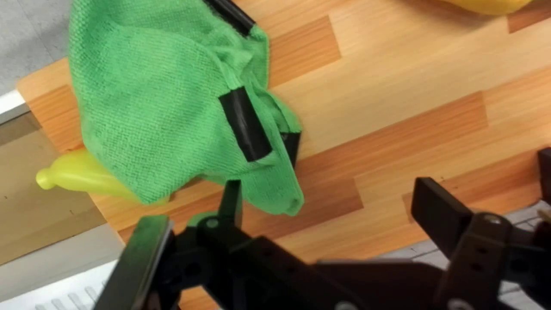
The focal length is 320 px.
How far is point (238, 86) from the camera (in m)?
0.202
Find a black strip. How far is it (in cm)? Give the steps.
Location: (242, 116)
Opposite edges: (229, 92), (260, 158)
Span in the image = sqrt((260 - 229)^2 + (158 - 92)^2) = 73 px
Real span: about 4.7 cm
Distance = focal length * real span / span in the image = 320 * 4.7 / 73 = 20.6 cm
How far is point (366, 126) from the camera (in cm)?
23.3
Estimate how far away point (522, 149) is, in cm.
23.6
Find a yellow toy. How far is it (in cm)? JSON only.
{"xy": [77, 173], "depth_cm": 22.9}
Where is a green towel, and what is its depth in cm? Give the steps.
Location: (161, 57)
Opposite edges: (78, 107), (287, 107)
Span in the image = 287 - 78 = 209 px
Real span: about 13.3 cm
Distance = focal length * real span / span in the image = 320 * 13.3 / 209 = 20.4 cm
